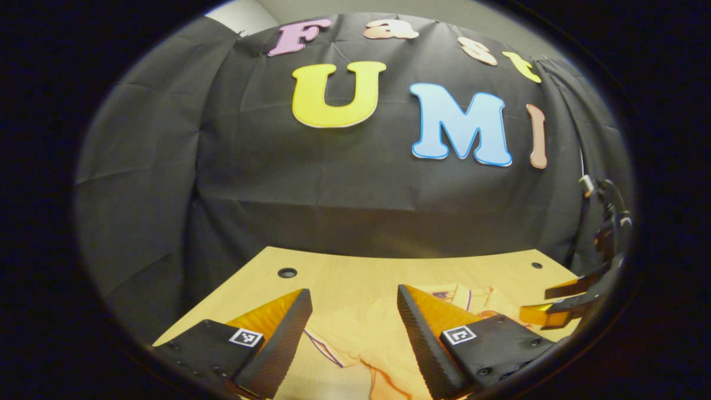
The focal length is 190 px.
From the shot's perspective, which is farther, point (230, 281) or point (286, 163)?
point (286, 163)

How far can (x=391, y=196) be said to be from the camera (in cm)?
57.8

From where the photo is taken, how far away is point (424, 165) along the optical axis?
56.0cm

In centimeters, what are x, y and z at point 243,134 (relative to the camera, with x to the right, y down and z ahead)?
(-44.1, -29.8, 60.8)

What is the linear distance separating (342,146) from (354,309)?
523 millimetres

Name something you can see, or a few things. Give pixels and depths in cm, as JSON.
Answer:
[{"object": "shirt", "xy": [360, 335], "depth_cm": 26.8}, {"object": "table", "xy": [353, 271], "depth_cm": 50.6}]

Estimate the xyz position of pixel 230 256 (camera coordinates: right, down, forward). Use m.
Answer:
(-0.573, 0.289, 0.685)

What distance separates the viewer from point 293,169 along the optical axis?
0.606m

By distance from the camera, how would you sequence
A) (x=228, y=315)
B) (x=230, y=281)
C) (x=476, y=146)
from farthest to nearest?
(x=476, y=146) > (x=230, y=281) > (x=228, y=315)

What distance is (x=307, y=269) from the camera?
0.504m

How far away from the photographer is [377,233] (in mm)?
598

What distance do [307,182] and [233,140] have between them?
0.395m

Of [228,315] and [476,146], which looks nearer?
[228,315]

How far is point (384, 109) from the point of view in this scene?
1.839 ft

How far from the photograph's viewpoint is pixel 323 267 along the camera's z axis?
1.706ft

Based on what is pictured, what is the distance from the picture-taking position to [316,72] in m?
0.561

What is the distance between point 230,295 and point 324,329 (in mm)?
249

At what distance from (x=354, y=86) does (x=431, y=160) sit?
42.2 centimetres
